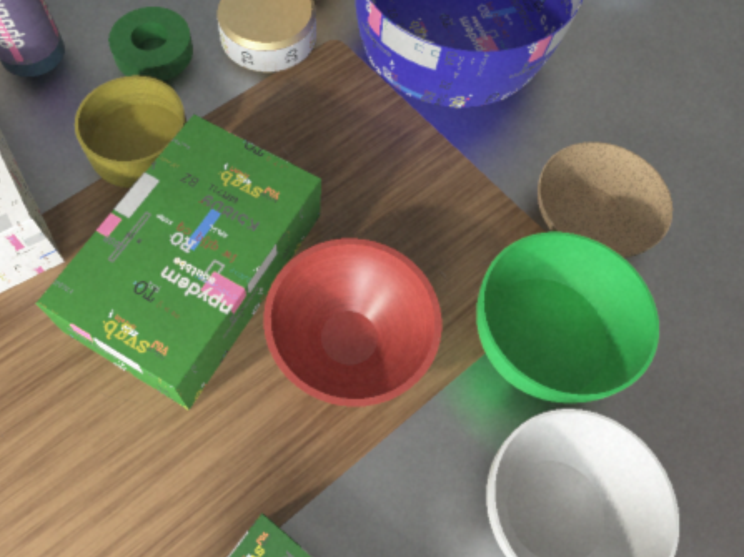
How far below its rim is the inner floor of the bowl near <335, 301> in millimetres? 40 mm
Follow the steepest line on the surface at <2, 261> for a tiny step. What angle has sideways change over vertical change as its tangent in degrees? 0°
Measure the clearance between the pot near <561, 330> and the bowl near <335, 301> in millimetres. 24 mm
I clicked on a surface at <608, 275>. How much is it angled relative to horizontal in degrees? 78°
